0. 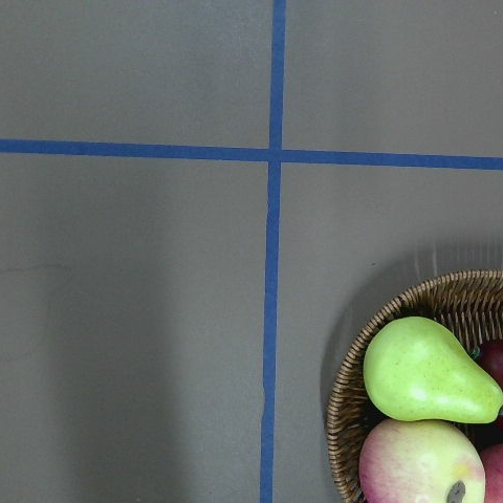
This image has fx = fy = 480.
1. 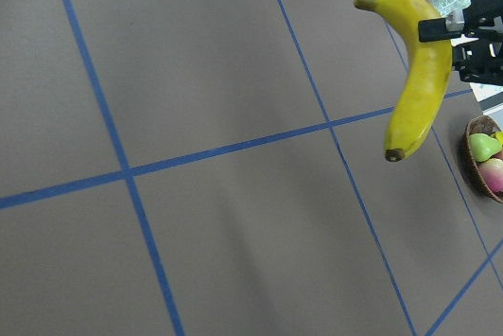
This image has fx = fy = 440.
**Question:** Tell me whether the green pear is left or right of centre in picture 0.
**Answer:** right

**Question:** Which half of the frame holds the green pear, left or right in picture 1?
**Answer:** right

